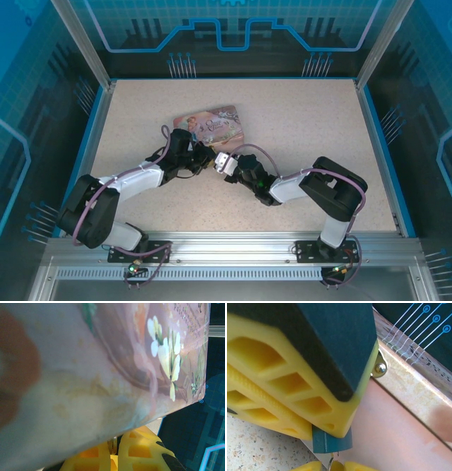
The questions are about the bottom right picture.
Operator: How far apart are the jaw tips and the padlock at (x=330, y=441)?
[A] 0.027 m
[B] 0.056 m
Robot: A
